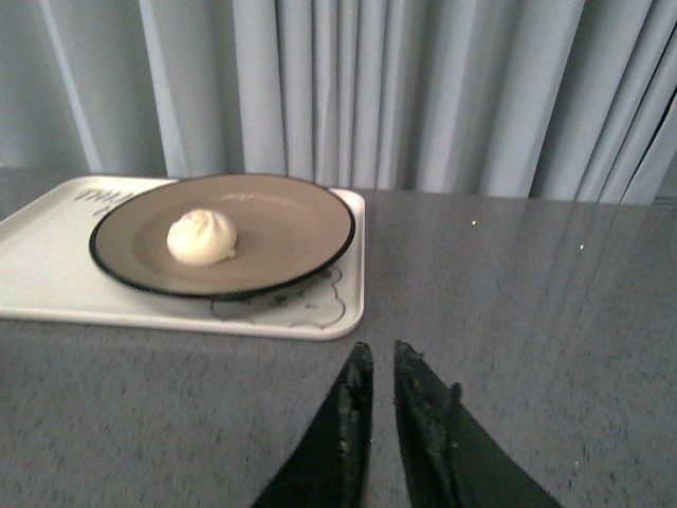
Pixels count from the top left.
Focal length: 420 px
checking depth order, the cream-white bun at [202, 236] or pixel [184, 194] nearer the camera?
a) the cream-white bun at [202, 236] b) pixel [184, 194]
a
From the camera, how far is the black-rimmed taupe plate at [287, 227]?
a) 44 cm b) 82 cm
a
Which one is closer up, pixel [200, 434] or the off-white tray at [42, 266]?
a) the off-white tray at [42, 266] b) pixel [200, 434]
b
Which object has the greater depth, pixel [339, 414] or pixel [385, 184]?
a) pixel [339, 414] b) pixel [385, 184]
b
What is the depth value of pixel [329, 362]?
a) 61 cm b) 16 cm c) 31 cm
c
Compute the depth of pixel [604, 66] in camera coordinates.
a) 83 cm b) 49 cm
b
Depth estimate for pixel [589, 214], please.
a) 55 cm b) 84 cm c) 126 cm
a
Find the real distance, not the image one, between pixel [200, 434] and pixel [339, 414].
a) 22 cm b) 46 cm c) 10 cm d) 5 cm
a
